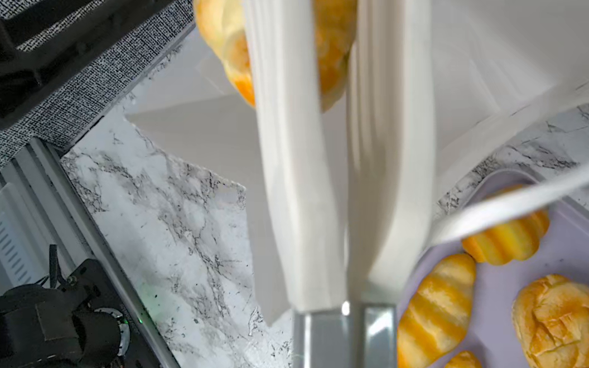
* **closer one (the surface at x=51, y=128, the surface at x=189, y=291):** The surface at x=189, y=291
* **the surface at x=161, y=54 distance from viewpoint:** 0.666m
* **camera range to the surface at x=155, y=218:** 0.519m
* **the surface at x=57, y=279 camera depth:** 0.513m
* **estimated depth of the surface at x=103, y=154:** 0.576m
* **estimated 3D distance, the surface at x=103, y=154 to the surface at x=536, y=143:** 0.563m
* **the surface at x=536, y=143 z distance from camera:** 0.384m
